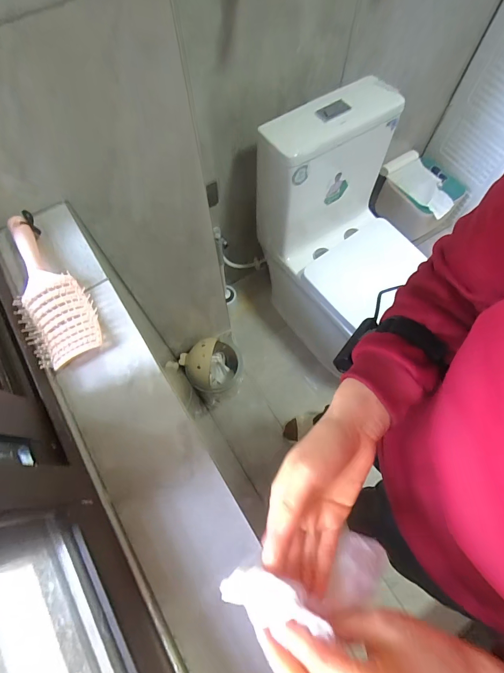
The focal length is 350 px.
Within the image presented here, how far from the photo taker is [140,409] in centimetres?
41.1

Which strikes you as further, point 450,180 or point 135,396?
point 450,180

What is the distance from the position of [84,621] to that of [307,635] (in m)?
0.175

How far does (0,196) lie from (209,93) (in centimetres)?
54.1

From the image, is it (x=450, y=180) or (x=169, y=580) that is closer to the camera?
(x=169, y=580)

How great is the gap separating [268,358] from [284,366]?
2.99 inches

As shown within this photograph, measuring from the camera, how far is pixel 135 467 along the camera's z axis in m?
0.388

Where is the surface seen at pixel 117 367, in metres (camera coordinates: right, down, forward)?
(-0.165, 0.039, 0.428)

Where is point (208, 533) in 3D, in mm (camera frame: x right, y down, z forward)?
(-45, 207, 365)

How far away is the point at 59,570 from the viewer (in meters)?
0.283

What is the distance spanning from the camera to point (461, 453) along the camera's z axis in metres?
0.277

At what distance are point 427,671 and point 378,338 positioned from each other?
0.811 feet

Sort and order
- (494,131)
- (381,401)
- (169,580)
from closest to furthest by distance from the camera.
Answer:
1. (381,401)
2. (169,580)
3. (494,131)

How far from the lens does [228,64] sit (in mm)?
716

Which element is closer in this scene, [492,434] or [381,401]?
[492,434]

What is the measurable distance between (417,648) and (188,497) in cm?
23.3

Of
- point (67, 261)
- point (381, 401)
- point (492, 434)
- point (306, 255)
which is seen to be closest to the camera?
point (492, 434)

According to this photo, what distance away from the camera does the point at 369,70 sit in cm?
106.9

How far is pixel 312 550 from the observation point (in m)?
0.289

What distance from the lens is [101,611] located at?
283 mm

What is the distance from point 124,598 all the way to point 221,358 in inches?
37.91

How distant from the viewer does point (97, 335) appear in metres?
0.432

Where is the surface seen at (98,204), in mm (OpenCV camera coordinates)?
(-260, -224, 591)
